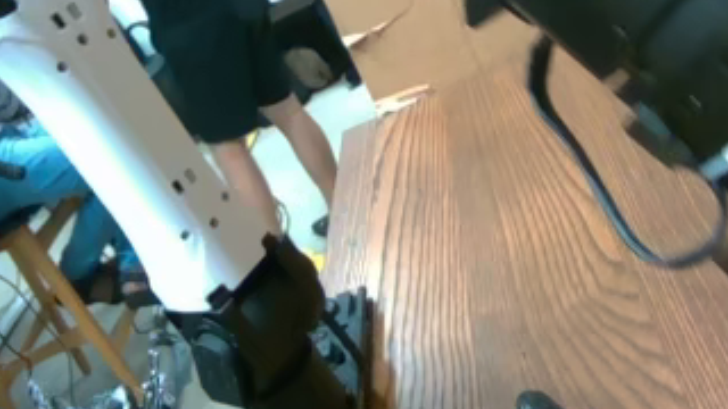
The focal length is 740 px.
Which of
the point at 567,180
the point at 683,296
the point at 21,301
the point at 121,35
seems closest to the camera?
the point at 121,35

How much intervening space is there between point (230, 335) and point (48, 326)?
1834 millimetres

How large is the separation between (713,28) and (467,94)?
77.0cm

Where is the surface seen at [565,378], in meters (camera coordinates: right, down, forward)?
(0.129, 0.111, 0.487)

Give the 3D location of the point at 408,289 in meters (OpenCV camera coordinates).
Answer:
(0.037, 0.072, 0.639)

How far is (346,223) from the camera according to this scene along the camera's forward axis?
781mm

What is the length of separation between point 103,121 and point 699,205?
0.434 metres

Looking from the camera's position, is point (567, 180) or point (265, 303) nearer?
point (265, 303)

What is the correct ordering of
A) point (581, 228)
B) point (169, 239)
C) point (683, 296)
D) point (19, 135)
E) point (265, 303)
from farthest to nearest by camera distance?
point (19, 135) → point (581, 228) → point (683, 296) → point (265, 303) → point (169, 239)

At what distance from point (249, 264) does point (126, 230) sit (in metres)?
0.071

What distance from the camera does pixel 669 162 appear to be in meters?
0.188

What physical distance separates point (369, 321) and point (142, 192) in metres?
0.281

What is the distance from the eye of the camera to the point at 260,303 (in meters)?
0.426

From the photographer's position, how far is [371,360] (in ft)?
1.904

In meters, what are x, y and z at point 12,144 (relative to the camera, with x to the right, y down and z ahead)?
(-0.814, -0.140, 1.672)

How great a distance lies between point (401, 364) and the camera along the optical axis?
567mm

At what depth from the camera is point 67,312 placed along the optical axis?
208.1 cm

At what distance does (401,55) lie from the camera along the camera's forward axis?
0.961 m

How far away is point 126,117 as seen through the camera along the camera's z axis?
373mm

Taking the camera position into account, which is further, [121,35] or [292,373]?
[292,373]

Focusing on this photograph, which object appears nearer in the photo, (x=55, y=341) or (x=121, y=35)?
(x=121, y=35)

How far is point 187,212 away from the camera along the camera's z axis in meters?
0.396

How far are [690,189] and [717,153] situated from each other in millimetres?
446
